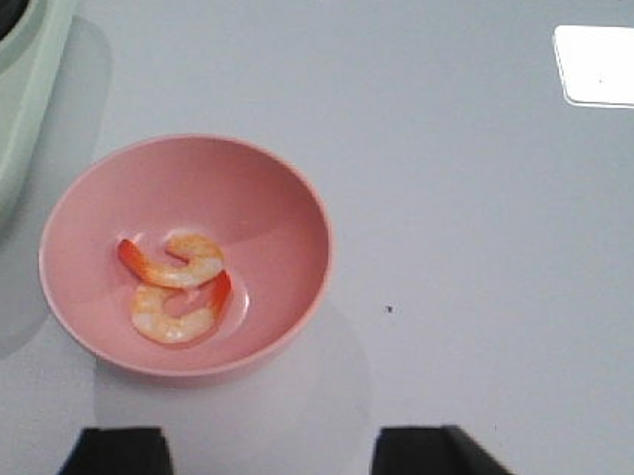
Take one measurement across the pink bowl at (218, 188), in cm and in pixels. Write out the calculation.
True size ≈ 13.2 cm
Edge pixels: (39, 256), (330, 256)
Size in the image = 330 - 39 = 291 px
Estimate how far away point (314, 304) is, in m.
0.317
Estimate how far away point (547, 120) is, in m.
0.463
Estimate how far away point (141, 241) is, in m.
0.388
